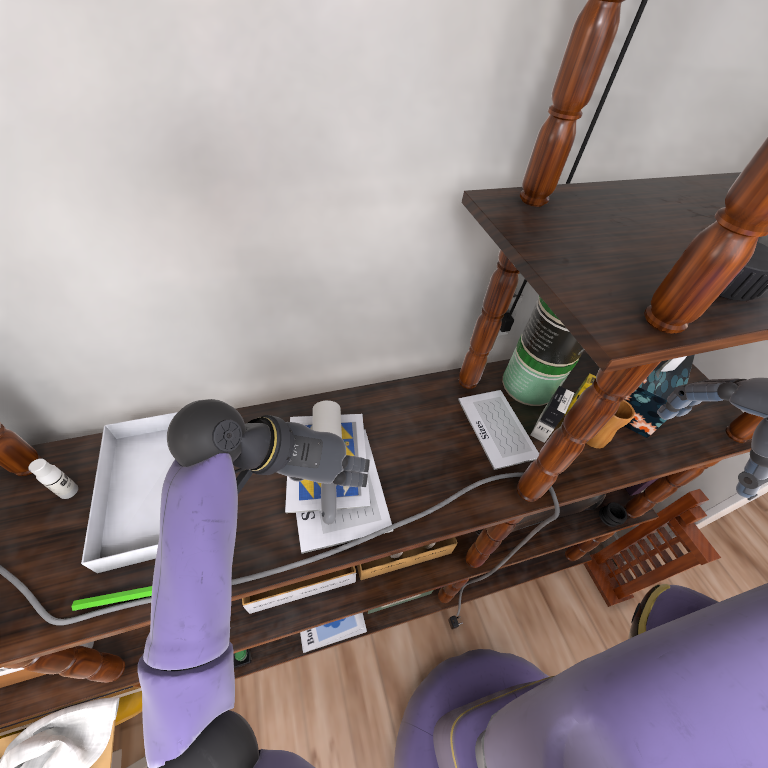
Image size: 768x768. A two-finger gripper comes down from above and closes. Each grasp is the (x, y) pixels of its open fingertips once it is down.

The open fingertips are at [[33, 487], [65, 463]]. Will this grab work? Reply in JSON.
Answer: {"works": true}

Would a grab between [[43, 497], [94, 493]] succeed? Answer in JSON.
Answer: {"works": false, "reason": "misses"}

